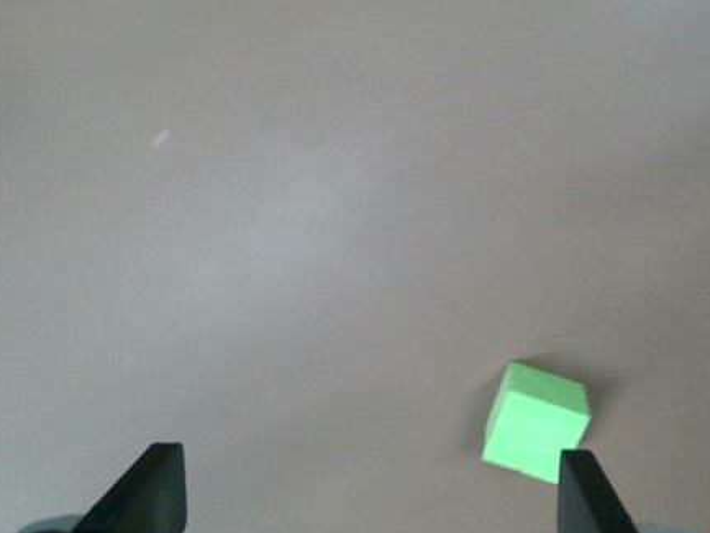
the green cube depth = 453 mm
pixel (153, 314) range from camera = 586 mm
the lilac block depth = not in the image
